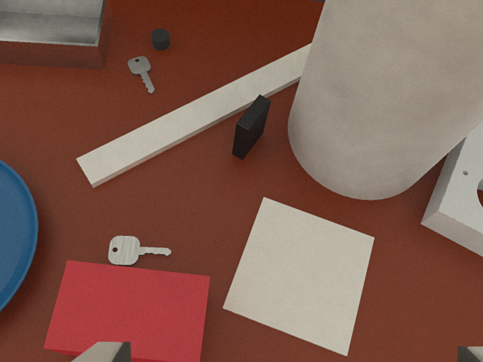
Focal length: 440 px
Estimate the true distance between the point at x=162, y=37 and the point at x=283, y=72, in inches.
~5 inches.
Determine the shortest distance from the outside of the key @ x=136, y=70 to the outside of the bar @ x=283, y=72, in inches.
~1 inch.
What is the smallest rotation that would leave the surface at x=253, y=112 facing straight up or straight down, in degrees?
~0 degrees.
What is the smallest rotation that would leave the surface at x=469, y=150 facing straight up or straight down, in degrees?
~0 degrees.
